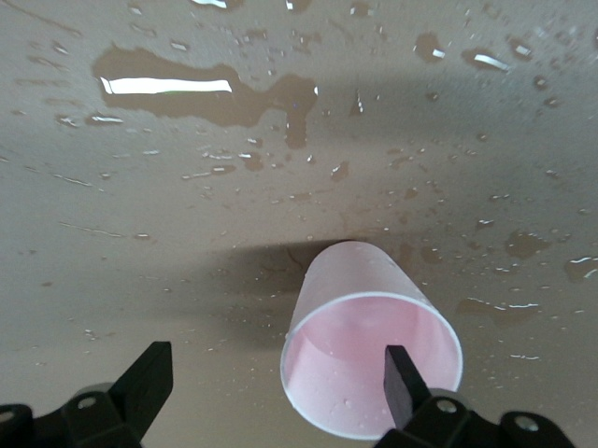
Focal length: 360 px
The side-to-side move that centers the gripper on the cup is 4.7 cm right.
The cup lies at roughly 22.7 cm from the camera.
